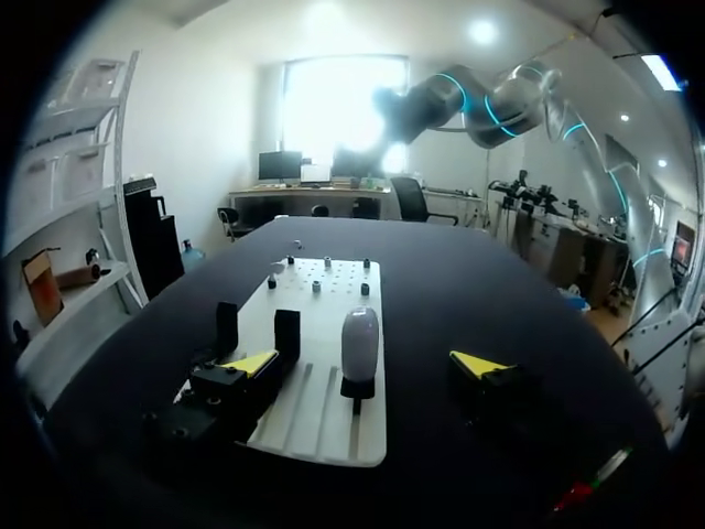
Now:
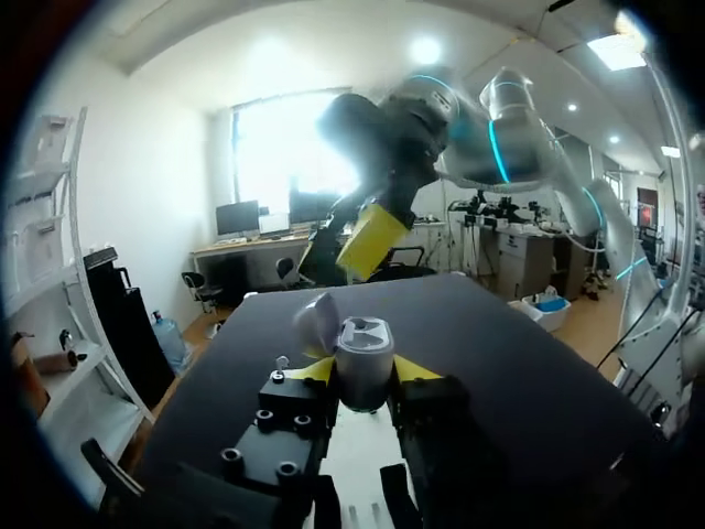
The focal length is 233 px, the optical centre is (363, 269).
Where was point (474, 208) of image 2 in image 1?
[513, 191]
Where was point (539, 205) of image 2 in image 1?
[578, 205]
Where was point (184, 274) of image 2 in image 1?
[220, 210]
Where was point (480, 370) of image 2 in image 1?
[477, 293]
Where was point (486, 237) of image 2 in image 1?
[521, 223]
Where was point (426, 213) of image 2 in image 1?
[467, 187]
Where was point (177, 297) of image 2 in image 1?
[210, 230]
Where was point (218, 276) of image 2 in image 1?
[253, 216]
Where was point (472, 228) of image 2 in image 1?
[508, 211]
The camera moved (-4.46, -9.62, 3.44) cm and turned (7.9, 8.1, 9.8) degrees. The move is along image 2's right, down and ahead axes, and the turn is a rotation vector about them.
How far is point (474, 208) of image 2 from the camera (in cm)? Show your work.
In image 1: (513, 191)
Lens distortion: too large to triangulate
Depth by eye ≈ 204.2 cm
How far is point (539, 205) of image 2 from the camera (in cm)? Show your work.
In image 1: (578, 205)
Lens distortion: too large to triangulate
Depth by eye ≈ 210.8 cm
